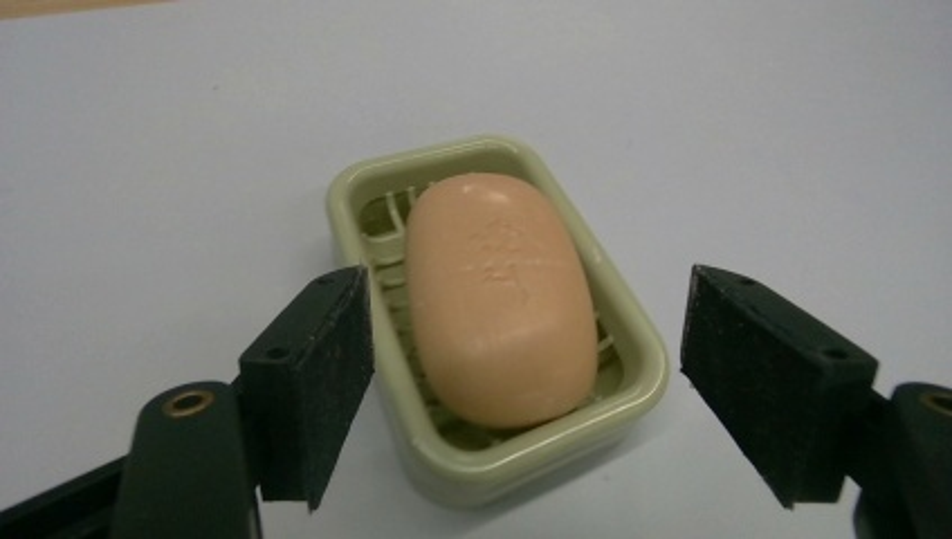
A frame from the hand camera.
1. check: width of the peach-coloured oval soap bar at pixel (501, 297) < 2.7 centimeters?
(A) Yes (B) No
(B) No
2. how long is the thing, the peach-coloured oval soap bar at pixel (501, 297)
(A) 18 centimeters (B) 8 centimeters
(B) 8 centimeters
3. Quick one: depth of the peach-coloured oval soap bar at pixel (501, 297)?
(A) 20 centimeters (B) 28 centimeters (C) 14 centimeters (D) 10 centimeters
(C) 14 centimeters
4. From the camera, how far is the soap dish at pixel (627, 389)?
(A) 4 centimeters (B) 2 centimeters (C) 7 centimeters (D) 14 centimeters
(D) 14 centimeters
